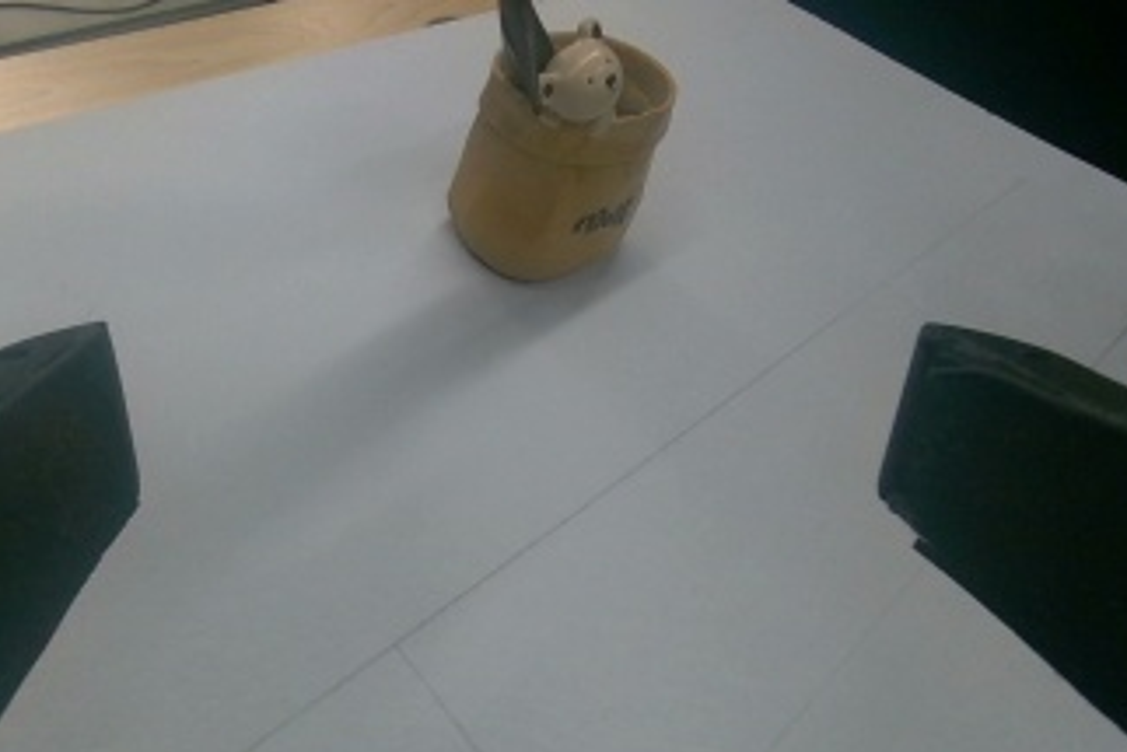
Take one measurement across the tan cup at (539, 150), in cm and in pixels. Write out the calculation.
Actual size ≈ 7.3 cm
Opposite edges: (473, 126), (641, 187)
Size in pixels = √((641 - 473)² + (187 - 126)²) = 179 px
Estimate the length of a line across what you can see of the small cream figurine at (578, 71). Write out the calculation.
Actual size ≈ 2.6 cm
Opposite edges: (546, 64), (621, 81)
Size in pixels = √((621 - 546)² + (81 - 64)²) = 77 px
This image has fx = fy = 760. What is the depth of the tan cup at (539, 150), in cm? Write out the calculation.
Depth = focal length · actual size / size in pixels = 760 · 7.3 / 179 = 31.0 cm
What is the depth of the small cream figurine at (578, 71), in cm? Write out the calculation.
Depth = focal length · actual size / size in pixels = 760 · 2.6 / 77 = 25.7 cm
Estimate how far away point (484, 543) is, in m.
0.25
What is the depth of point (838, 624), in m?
0.25
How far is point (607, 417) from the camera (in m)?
0.29
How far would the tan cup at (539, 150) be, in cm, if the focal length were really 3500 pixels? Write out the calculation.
Depth = focal length · actual size / size in pixels = 3500 · 7.3 / 179 = 142.7 cm
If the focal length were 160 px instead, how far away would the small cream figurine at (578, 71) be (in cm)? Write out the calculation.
Depth = focal length · actual size / size in pixels = 160 · 2.6 / 77 = 5.4 cm
